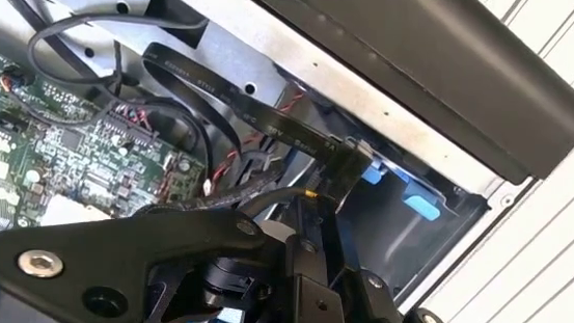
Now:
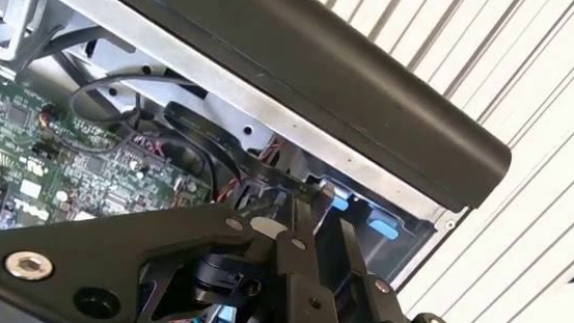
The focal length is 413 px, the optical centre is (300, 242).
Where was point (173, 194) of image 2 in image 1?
[163, 174]
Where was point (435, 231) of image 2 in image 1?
[488, 208]
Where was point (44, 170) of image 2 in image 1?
[11, 146]
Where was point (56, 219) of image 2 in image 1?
[28, 204]
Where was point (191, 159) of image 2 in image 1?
[182, 133]
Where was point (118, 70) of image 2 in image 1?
[86, 8]
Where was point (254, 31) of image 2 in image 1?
out of view
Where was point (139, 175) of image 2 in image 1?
[122, 151]
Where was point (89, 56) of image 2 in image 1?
out of view
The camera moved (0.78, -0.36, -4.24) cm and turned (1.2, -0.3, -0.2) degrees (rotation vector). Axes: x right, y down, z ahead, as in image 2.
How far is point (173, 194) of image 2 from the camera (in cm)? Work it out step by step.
Same point in image 1: (163, 174)
Lens distortion: small
With the camera's turn undone = (163, 174) rotated by (-1.2, 0.3, 0.2) degrees = (166, 182)
Parallax in y = 182 - 194 = -12 px
Pixels from centre = 182 - 242 = -60 px
Depth = (focal length * move down - pixels from centre * move ahead) / parallax = (413 * (-0.36) - (-60) * (-4.24)) / (-12) = (-148.68 - 254.4) / (-12) = -403.08 / (-12) = 33.6 cm
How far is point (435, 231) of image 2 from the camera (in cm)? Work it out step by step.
Same point in image 1: (488, 208)
Lens distortion: small
With the camera's turn undone = (488, 208) rotated by (-1.2, 0.3, 0.2) degrees = (490, 217)
Parallax in x = 490 - 435 = 55 px
Pixels from centre = 490 - 300 = 190 px
Depth = (focal length * move right - pixels from centre * move ahead) / parallax = (413 * 0.78 - 190 * (-4.24)) / 55 = (322.14 - (-805.6)) / 55 = 1127.74 / 55 = 20.5 cm
